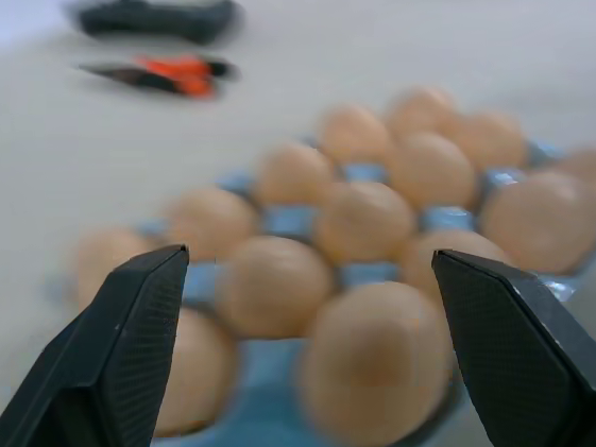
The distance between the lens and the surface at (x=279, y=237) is 6.5 in.
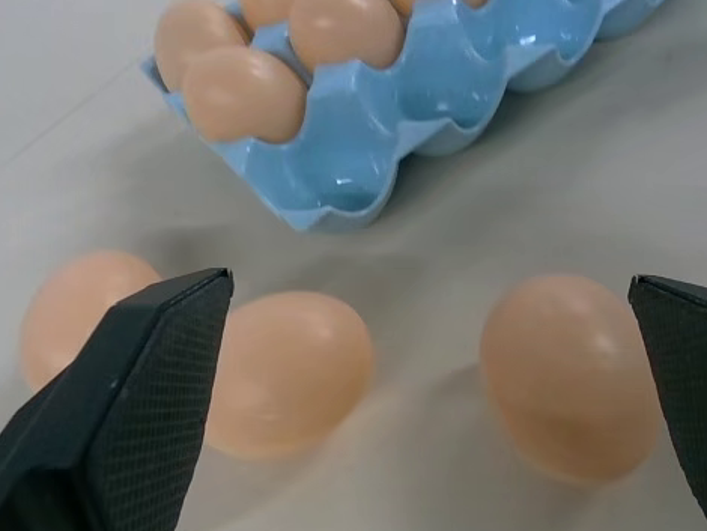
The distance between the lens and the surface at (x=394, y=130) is 7.9 in.
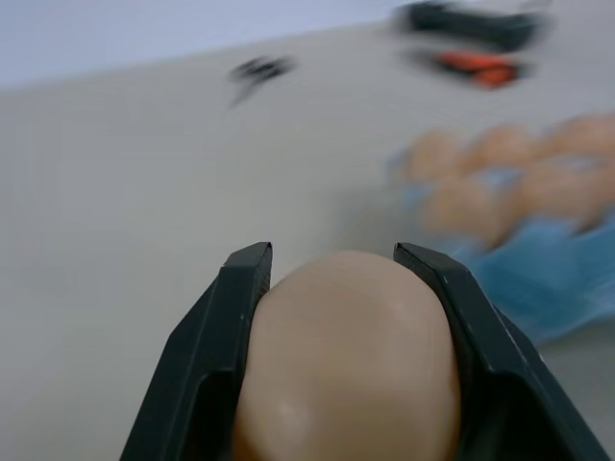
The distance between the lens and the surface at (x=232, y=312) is 2.6 in.
